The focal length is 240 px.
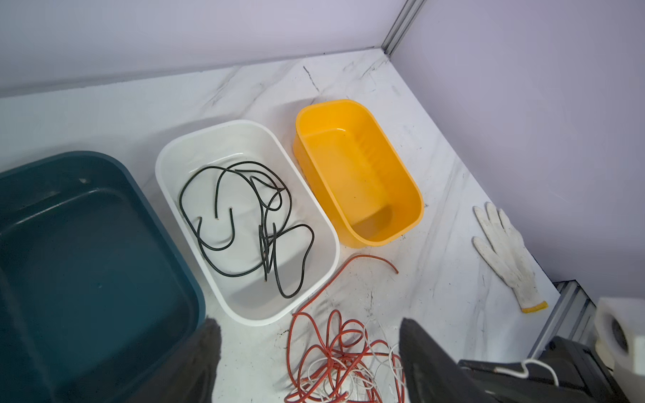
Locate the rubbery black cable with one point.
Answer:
[266, 241]

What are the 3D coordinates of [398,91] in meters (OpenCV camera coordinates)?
(0.194, -0.267, 0.626)

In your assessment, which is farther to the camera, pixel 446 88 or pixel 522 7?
pixel 446 88

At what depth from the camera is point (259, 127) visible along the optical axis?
35.1 cm

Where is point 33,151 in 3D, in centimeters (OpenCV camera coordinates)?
(-36.9, -5.9, 29.1)

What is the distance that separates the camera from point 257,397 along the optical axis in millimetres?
286

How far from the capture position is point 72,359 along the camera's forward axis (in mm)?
237

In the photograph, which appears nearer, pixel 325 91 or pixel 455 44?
pixel 325 91

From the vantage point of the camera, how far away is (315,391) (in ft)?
1.021

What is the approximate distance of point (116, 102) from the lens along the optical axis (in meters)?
0.352

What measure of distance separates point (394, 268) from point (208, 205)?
31.0 centimetres

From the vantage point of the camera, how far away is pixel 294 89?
1.624 ft

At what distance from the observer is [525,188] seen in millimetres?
593

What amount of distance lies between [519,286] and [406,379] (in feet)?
1.814

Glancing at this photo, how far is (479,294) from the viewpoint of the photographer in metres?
0.468

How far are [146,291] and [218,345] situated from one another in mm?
255

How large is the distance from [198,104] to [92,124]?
0.146 m

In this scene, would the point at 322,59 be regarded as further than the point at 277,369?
Yes
